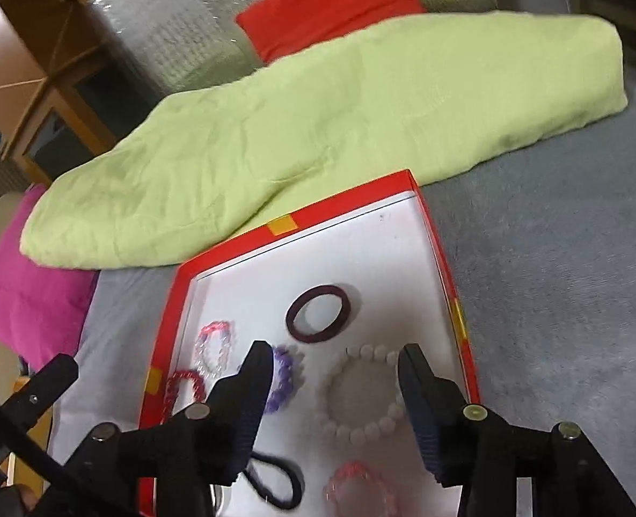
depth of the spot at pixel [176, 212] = 0.36 m
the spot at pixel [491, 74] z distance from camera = 0.23 m
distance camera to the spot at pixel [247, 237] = 0.32 m
